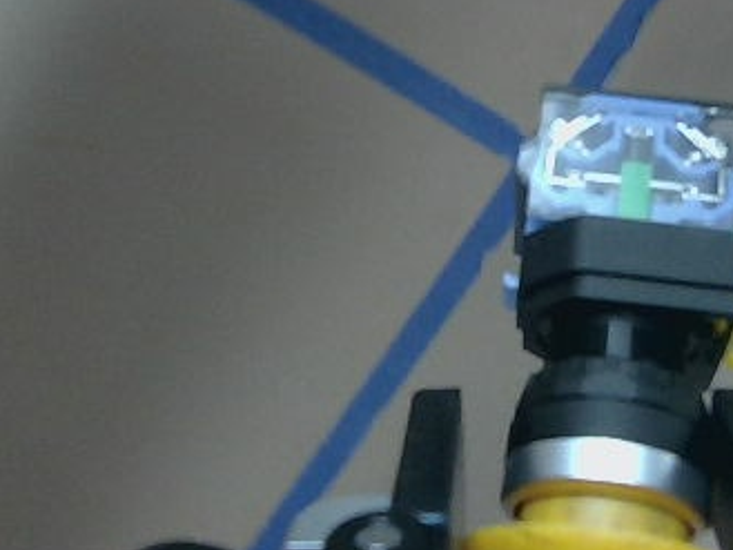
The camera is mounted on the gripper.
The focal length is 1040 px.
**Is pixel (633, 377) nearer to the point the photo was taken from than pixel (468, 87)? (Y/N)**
Y

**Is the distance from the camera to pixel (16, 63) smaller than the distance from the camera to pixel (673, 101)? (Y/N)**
N

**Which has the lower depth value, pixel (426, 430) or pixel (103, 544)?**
Pixel (426, 430)

